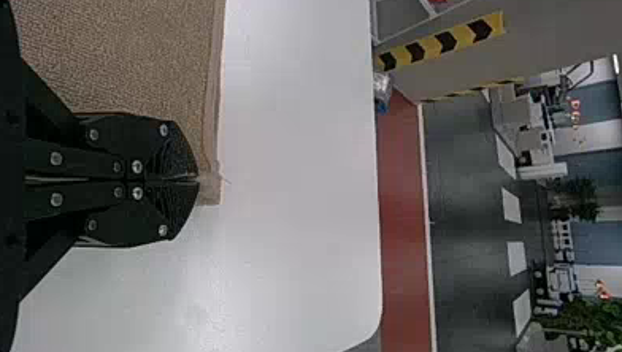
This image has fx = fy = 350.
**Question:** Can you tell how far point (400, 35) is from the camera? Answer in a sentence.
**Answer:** The depth is 2.2 metres.

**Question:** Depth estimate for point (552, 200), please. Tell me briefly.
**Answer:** Somewhere near 11.8 metres.

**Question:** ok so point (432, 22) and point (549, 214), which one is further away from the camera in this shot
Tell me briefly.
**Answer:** point (549, 214)

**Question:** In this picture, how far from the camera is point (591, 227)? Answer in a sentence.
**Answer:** Its depth is about 11.4 metres.

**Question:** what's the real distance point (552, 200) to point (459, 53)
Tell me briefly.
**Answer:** Approximately 12.4 metres.

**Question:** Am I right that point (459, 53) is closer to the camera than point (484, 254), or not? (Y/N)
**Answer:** Y

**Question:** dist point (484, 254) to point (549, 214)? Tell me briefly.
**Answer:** roughly 9.7 metres

